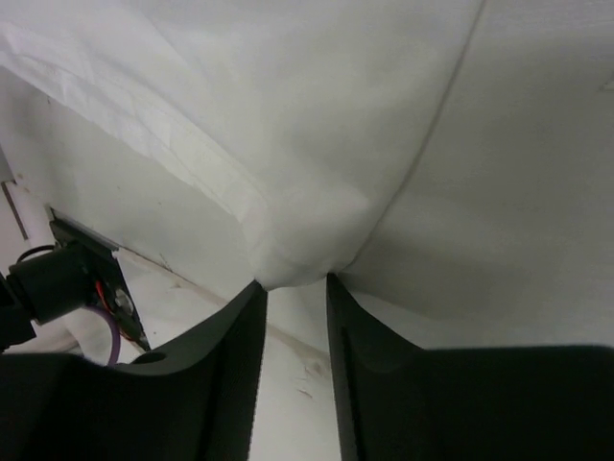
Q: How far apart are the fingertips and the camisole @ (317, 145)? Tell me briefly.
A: About 2.1 inches.
